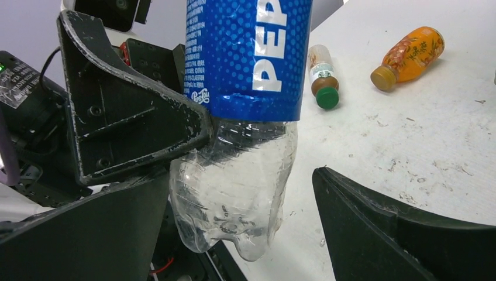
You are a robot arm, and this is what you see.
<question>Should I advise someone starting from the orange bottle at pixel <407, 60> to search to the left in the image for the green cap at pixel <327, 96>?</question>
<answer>Yes</answer>
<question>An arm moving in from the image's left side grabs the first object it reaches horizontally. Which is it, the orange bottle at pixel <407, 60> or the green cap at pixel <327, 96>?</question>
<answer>The green cap</answer>
